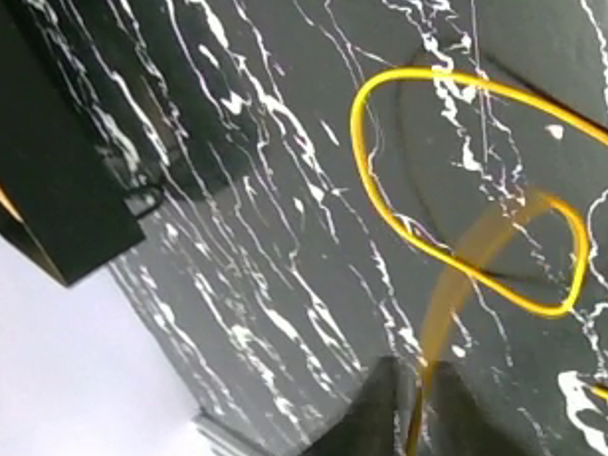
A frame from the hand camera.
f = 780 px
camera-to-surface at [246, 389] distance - 58.2 centimeters
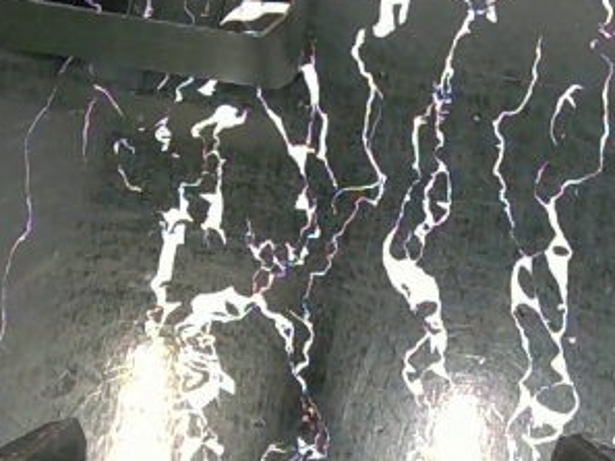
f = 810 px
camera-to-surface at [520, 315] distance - 33.2 centimeters
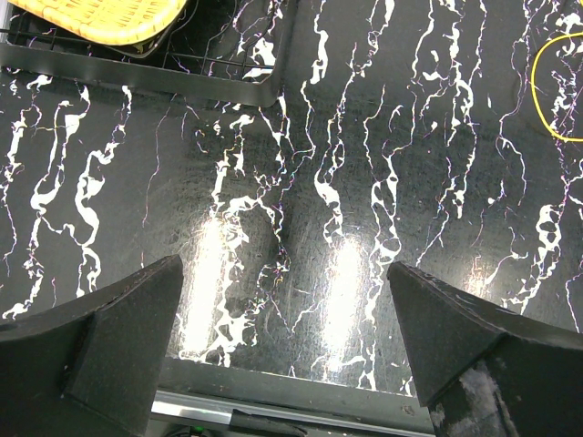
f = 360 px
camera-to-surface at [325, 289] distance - 33.1 centimeters
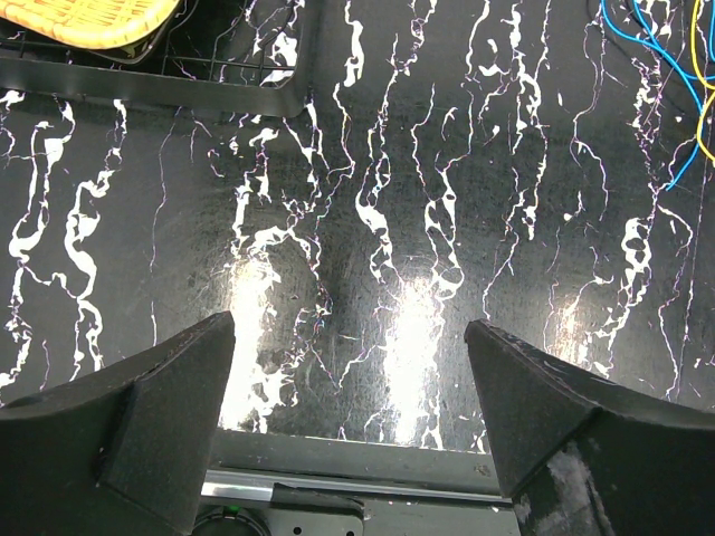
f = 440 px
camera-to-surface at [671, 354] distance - 35.4 centimeters
